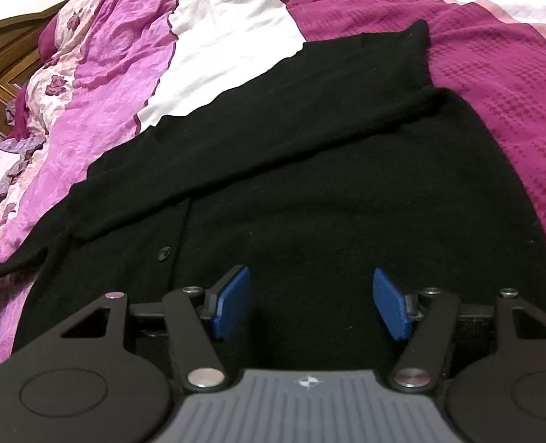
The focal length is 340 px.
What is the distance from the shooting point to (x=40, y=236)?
40.2cm

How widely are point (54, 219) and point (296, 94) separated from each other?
1.179 ft

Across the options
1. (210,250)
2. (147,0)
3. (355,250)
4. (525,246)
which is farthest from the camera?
(147,0)

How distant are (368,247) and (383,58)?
200 millimetres

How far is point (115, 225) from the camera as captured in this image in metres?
0.306

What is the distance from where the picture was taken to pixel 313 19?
0.443 metres

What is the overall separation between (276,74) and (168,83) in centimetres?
29.2

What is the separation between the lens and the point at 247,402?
0.176 ft

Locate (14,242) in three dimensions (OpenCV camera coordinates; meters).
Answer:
(-0.432, 0.046, 0.464)

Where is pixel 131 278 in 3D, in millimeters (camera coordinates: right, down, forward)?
(-109, 45, 250)

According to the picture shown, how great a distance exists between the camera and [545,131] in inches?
6.31

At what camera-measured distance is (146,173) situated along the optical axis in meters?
0.366

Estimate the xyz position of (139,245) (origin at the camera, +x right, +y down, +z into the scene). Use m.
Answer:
(-0.110, 0.021, 0.271)

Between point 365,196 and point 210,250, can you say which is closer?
point 365,196

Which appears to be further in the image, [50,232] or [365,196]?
[50,232]

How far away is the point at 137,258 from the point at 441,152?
0.759 feet

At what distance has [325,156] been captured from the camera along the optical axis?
0.235 m

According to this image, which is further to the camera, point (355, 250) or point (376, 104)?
point (376, 104)

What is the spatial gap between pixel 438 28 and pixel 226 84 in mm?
282

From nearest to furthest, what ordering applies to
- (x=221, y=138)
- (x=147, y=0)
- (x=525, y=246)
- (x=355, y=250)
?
1. (x=525, y=246)
2. (x=355, y=250)
3. (x=221, y=138)
4. (x=147, y=0)

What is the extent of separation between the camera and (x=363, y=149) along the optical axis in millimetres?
223

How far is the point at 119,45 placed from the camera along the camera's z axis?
2.923 feet

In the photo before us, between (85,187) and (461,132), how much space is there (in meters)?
0.407
